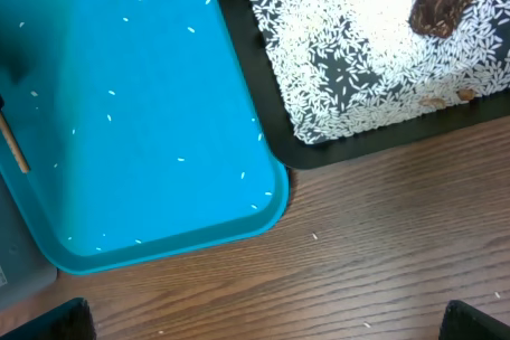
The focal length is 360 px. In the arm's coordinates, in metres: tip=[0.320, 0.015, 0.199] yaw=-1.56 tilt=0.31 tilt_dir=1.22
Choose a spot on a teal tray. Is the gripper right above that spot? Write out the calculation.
Teal tray: at (154, 182)
Spot straight below the gripper: (340, 157)
Gap right in the picture ~ -0.170 m
Gap up in the picture ~ -0.041 m
Picture right, in the arm's axes = (cos(yaw), sin(yaw)) = (cos(-1.56), sin(-1.56)) = (0.011, -1.000)
Picture up, in the arm's axes = (-sin(yaw), cos(yaw)) = (1.000, 0.011)
Move = gap right * picture right + gap up * picture up = -0.170 * (0.011, -1.000) + (-0.041) * (1.000, 0.011) = (-0.043, 0.170) m
New position = tip + move = (0.320, 0.015) + (-0.043, 0.170) = (0.277, 0.185) m
Distance to move = sqrt((-0.043)**2 + 0.170**2) = 0.175 m
Lined up (within 0.02 m)? 0.175 >= 0.02, so no
